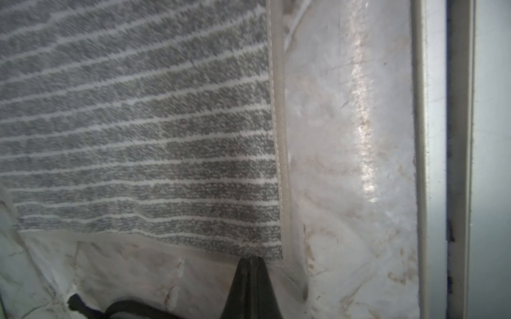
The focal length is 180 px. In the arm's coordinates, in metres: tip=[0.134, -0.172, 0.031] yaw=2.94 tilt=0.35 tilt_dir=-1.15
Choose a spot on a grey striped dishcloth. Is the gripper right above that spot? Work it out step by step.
Grey striped dishcloth: pixel (137, 143)
Spot straight below the gripper: (259, 243)
Error right in the picture ≈ -0.080 m
Error up in the picture ≈ 0.059 m
Picture right, in the arm's axes = (cos(yaw), sin(yaw)) = (cos(2.94), sin(2.94)) = (-0.980, 0.200)
Picture up, in the arm's axes = (-sin(yaw), cos(yaw)) = (-0.200, -0.980)
Move = error right × picture right + error up × picture up = -0.080 × (-0.980, 0.200) + 0.059 × (-0.200, -0.980) = (0.067, -0.074) m
Target = tip + move = (0.134, -0.172) + (0.067, -0.074) = (0.201, -0.246) m
Length of the move = √(0.067² + (-0.074)²) = 0.100 m
Lined up (within 0.02 m)? 0.100 ≥ 0.02, so no
